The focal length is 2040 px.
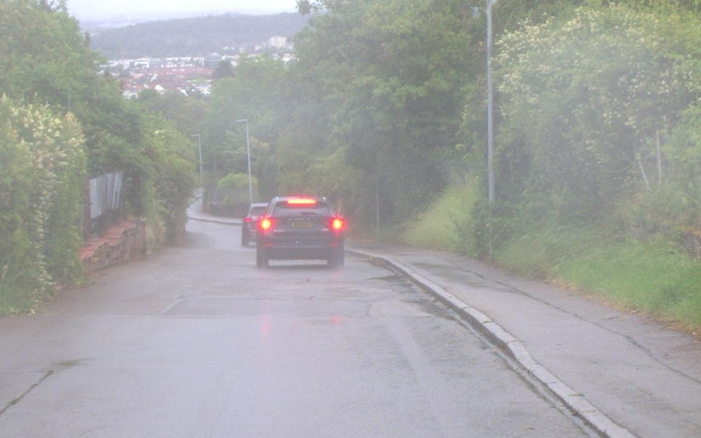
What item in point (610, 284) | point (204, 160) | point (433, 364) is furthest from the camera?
point (204, 160)

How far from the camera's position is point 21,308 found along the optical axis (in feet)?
77.2

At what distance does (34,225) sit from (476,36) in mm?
32950

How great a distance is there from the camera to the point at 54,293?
26.0 metres

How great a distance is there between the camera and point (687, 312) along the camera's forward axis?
64.8ft

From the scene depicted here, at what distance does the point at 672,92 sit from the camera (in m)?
28.0

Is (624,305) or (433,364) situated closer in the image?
(433,364)

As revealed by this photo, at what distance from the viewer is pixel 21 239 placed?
2392 centimetres

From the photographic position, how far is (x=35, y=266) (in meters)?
24.4

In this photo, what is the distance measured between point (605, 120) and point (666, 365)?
12.6m

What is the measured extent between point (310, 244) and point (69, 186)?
13916mm

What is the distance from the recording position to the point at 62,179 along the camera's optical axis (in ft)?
84.5

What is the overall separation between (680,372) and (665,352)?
4.50ft

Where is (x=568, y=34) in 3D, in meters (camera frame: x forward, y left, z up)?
(32.87, -3.53, 2.96)

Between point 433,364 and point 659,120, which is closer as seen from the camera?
point 433,364

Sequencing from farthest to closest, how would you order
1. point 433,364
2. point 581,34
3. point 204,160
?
point 204,160, point 581,34, point 433,364

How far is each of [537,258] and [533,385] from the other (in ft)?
52.9

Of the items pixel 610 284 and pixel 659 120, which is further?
pixel 659 120

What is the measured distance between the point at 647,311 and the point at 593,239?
7302 mm

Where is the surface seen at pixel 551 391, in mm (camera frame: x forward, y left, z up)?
(15473, -1528, -1305)

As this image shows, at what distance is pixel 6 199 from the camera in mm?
23642

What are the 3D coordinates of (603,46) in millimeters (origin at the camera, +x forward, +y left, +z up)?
(28773, -3580, 2430)

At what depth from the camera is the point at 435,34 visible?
5570 centimetres
